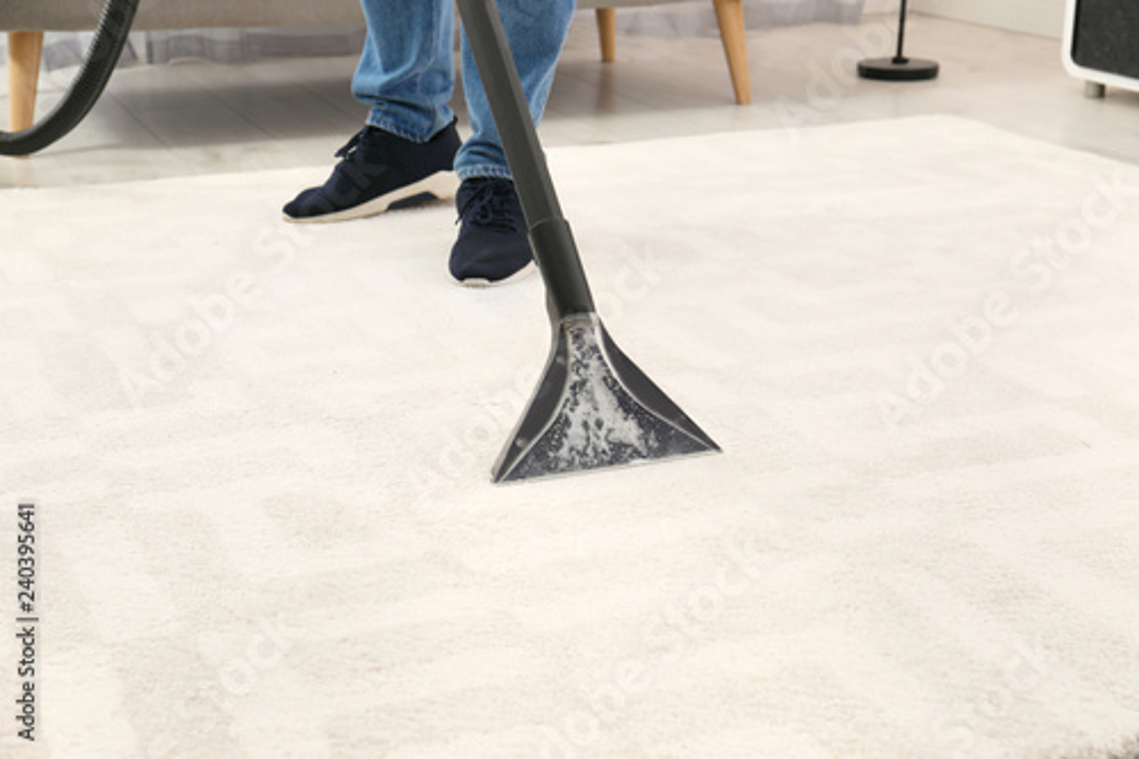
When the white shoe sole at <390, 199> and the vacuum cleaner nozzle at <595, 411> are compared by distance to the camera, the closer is the vacuum cleaner nozzle.
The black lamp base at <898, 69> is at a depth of 14 ft.
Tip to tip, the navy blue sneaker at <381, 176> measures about 1 ft.
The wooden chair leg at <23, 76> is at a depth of 11 ft.
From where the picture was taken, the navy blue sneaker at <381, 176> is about 10 ft away.
